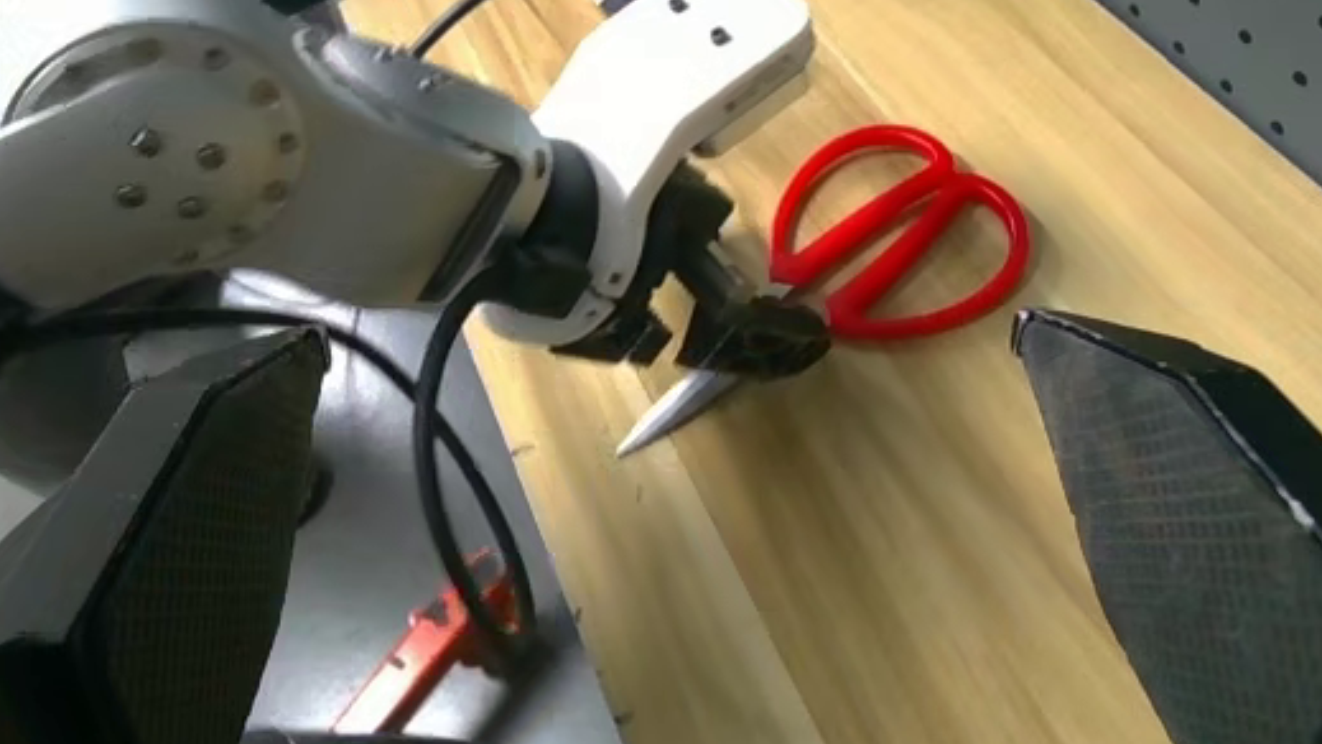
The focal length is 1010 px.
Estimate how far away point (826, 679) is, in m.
0.29
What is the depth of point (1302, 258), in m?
0.32
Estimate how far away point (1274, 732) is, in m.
0.07
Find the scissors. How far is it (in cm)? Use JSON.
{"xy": [938, 192], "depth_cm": 36.8}
